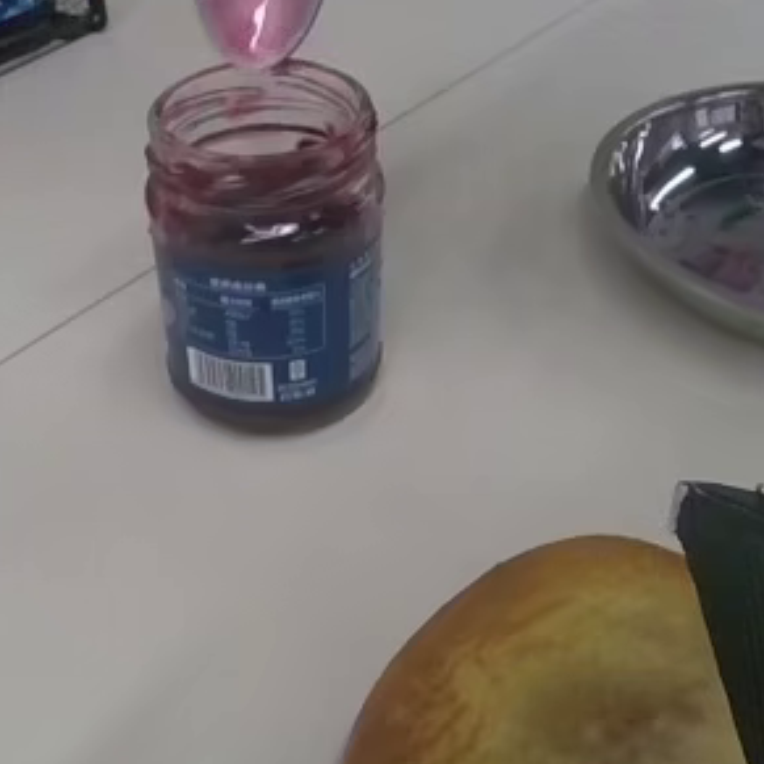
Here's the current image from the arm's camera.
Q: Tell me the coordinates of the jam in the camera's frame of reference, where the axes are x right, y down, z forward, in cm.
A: (0.6, -4.2, 23.1)
